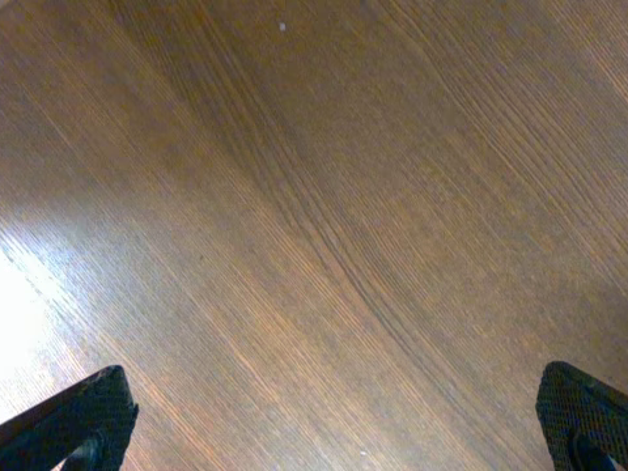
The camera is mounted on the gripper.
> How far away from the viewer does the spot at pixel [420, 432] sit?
340mm.
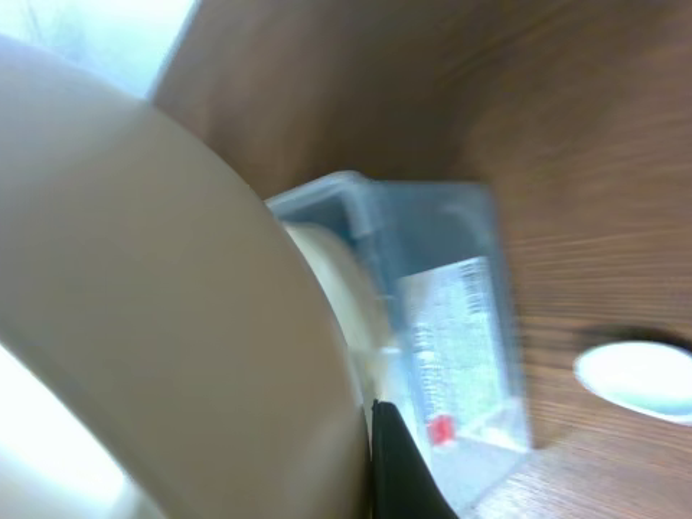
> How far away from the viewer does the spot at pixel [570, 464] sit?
250mm.
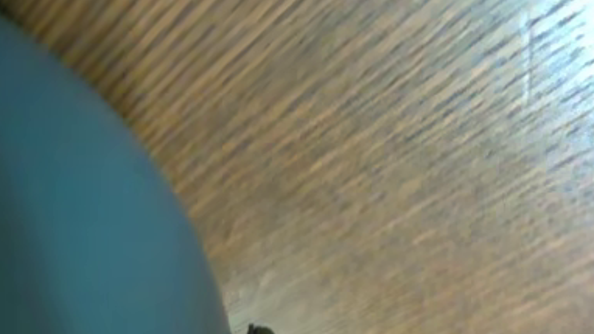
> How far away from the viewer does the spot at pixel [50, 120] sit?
59mm.
